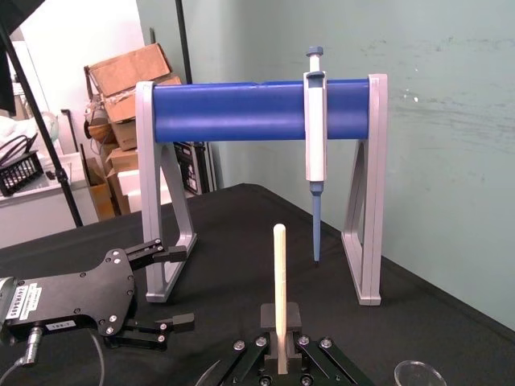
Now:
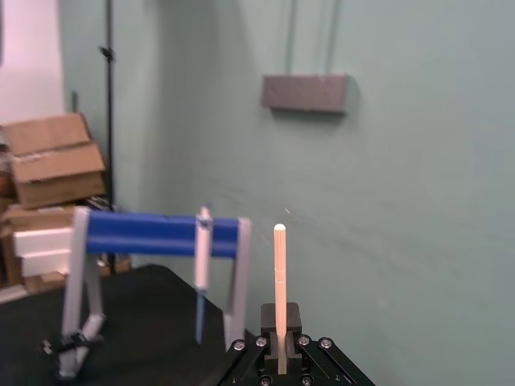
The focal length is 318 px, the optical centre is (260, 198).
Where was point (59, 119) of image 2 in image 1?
[139, 52]
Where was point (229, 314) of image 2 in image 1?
[352, 231]
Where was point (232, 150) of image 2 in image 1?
[331, 35]
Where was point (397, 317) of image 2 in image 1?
out of view
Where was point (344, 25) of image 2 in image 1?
out of view
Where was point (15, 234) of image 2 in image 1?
[119, 174]
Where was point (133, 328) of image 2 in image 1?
[230, 249]
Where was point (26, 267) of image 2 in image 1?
[131, 204]
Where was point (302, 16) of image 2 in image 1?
out of view
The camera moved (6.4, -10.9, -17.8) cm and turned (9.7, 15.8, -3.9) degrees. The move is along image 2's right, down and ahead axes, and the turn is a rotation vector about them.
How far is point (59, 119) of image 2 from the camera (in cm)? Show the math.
Same point in image 1: (139, 52)
Lens distortion: small
Corrected for the turn = (139, 52) rotated by (-9.7, -15.8, 3.9) degrees = (47, 85)
Parallax in y = 85 - 119 = -34 px
Pixels from centre = 85 - 198 = -113 px
Depth = (focal length × move down - pixels from centre × move ahead) / parallax = (318 × (-10.9) - (-113) × (-17.8)) / (-34) = (-3466.2 - 2011.4) / (-34) = -5477.6 / (-34) = 161.1 cm
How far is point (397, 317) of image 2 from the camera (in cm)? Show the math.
Same point in image 1: out of view, so can't triangulate
Depth by eye ≈ 73.6 cm
